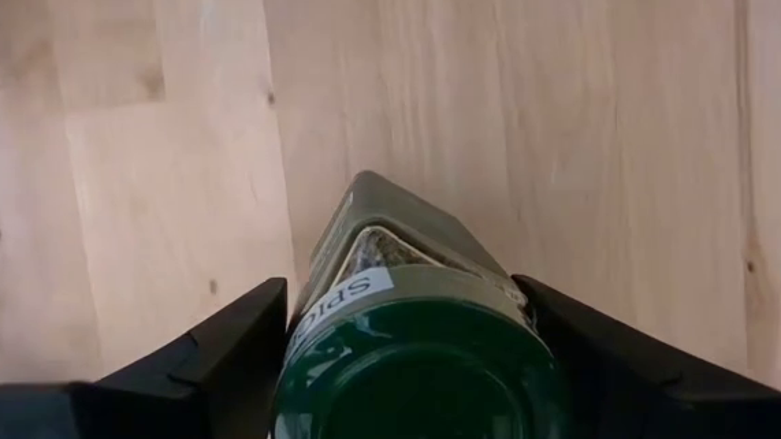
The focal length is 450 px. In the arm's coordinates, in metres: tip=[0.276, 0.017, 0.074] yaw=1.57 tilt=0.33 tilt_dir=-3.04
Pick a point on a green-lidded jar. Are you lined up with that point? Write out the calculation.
Green-lidded jar: pixel (419, 374)
Spot straight below the gripper: (397, 304)
Error right in the picture ≈ 0.001 m
Error up in the picture ≈ -0.001 m
Picture right, in the arm's axes = (cos(yaw), sin(yaw)) = (cos(1.57), sin(1.57)) = (0.001, 1.000)
Picture up, in the arm's axes = (-sin(yaw), cos(yaw)) = (-1.000, 0.001)
Move = error right · picture right + error up · picture up = 0.001 · (0.001, 1.000) + (-0.001) · (-1.000, 0.001) = (0.001, 0.001) m
Target = tip + move = (0.276, 0.017) + (0.001, 0.001) = (0.277, 0.018) m
Length of the move = √(0.001² + 0.001²) = 0.001 m
Lined up (within 0.02 m)? 0.001 < 0.02, so yes
